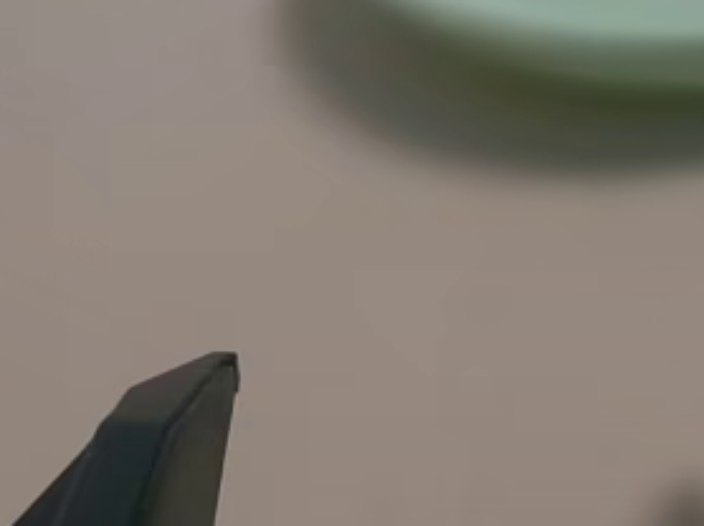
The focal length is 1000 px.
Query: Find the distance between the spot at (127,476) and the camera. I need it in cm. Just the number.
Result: 9.8
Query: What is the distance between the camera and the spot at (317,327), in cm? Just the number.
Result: 18.3
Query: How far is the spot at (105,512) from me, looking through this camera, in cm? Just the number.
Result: 9.3
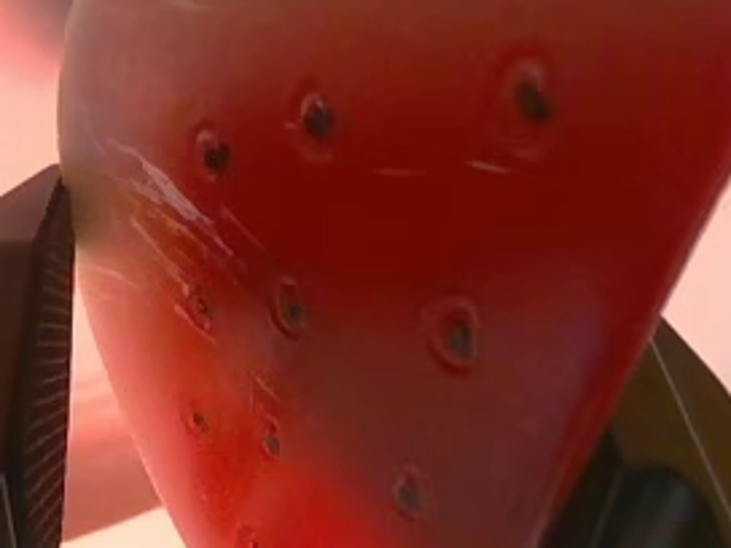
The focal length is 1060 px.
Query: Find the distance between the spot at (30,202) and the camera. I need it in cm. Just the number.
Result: 11.5
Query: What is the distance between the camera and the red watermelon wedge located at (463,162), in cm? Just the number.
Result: 8.6
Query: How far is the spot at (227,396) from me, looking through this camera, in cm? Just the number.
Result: 11.6
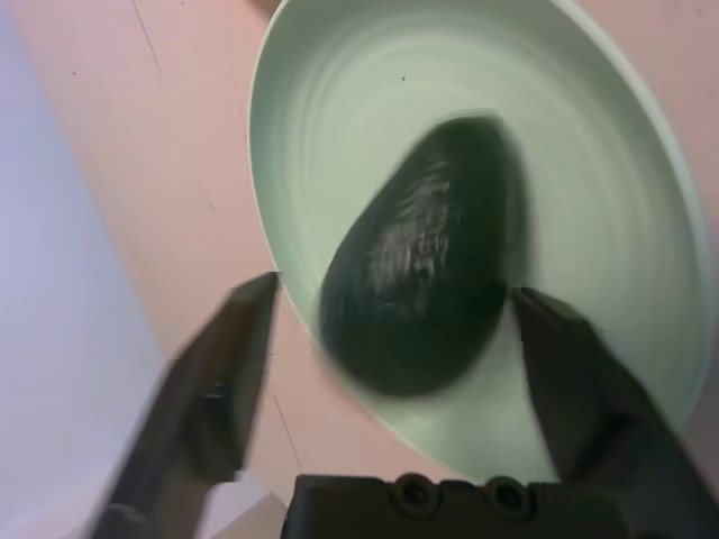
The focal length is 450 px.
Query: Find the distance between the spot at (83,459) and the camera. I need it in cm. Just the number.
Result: 66.4
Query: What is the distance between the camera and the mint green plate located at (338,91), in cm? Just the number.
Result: 17.2
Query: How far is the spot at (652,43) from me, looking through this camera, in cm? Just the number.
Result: 9.6
